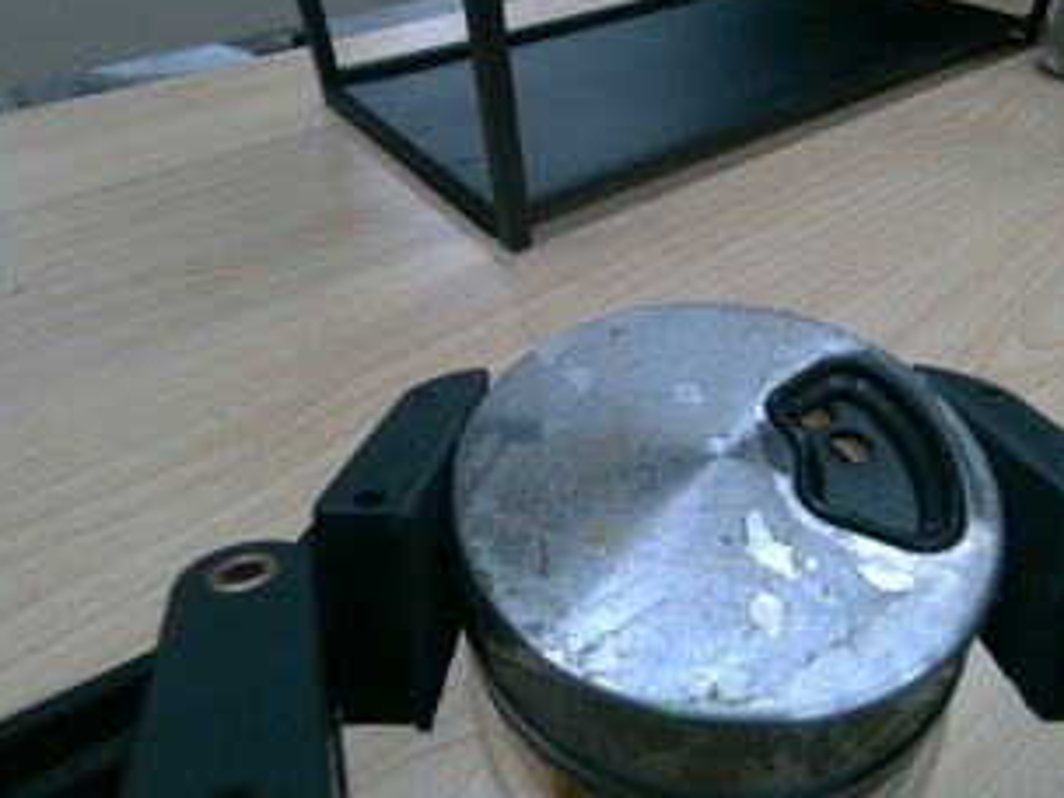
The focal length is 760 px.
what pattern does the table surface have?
light wood grain
10cm: is the scuffed silver metal lid at pixel <719, 498> wider than that? (yes/no)
no
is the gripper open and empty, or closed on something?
closed on a jar
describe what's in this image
A black gripper holds a jar with a worn silver metal lid over a light wood-grain table, with a black metal-framed rack behind it.
